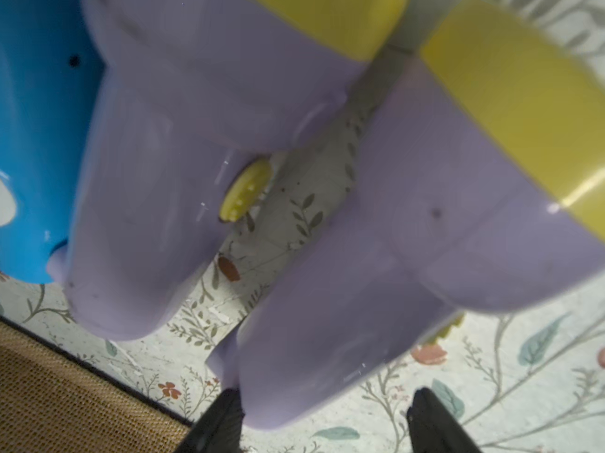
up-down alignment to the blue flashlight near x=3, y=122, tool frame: Up: 7.6 centimeters
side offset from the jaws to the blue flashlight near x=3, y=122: Left: 7.3 centimeters
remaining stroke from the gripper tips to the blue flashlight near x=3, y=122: 0.8 centimeters
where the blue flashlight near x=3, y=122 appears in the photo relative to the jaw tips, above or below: Above
